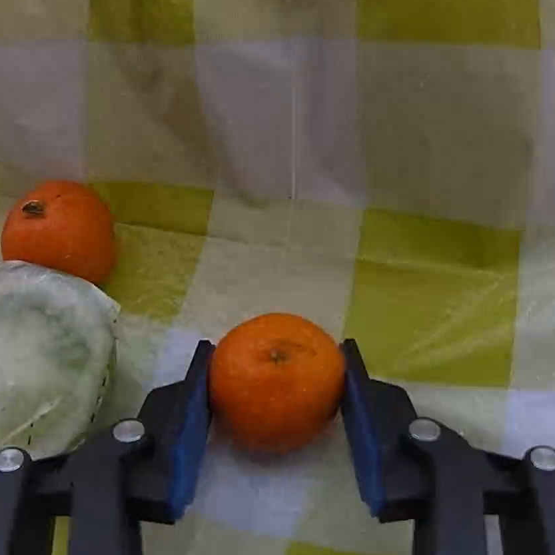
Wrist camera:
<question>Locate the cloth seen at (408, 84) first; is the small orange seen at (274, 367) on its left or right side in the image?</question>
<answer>Left.</answer>
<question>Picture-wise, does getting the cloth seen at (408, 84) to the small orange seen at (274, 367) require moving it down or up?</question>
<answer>Down.</answer>
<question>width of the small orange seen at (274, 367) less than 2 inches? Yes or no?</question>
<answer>Yes.</answer>
